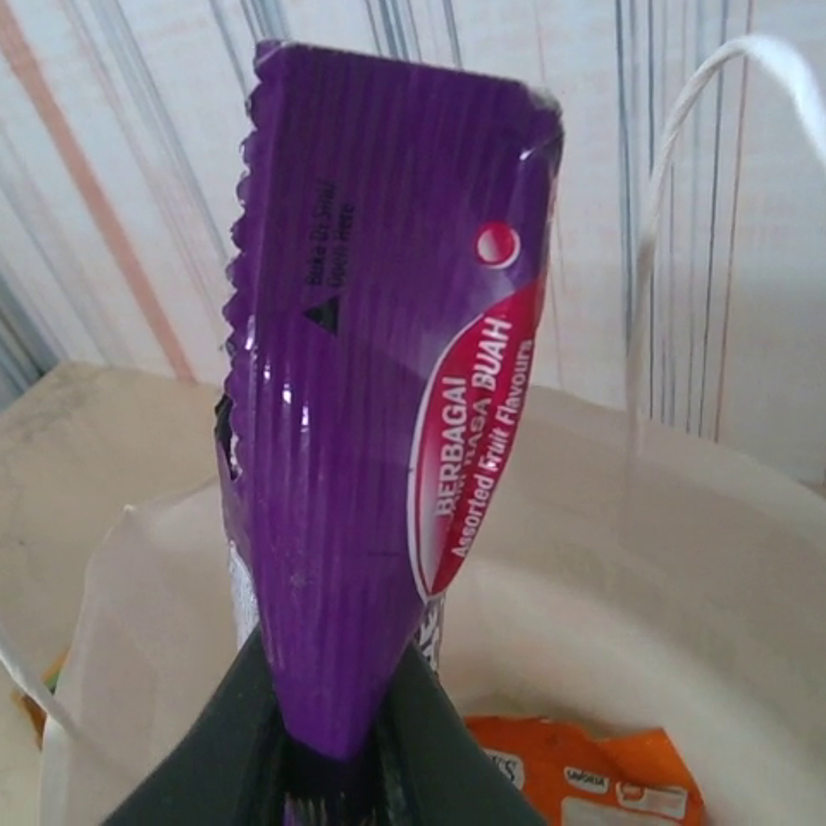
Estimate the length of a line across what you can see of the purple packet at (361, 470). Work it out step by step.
Physical size ≈ 7.0 cm
Edge pixels: (326, 762), (412, 63)
Size in pixels = √((412 - 326)² + (762 - 63)²) = 704 px
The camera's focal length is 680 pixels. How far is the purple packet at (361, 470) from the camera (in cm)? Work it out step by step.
Distance from the camera = focal length · physical size / size in pixels = 680 · 7.0 / 704 = 6.8 cm
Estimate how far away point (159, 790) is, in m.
0.057
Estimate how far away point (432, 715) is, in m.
0.066
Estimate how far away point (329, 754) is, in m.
0.071
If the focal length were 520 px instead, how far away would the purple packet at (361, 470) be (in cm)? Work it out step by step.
Distance from the camera = focal length · physical size / size in pixels = 520 · 7.0 / 704 = 5.2 cm
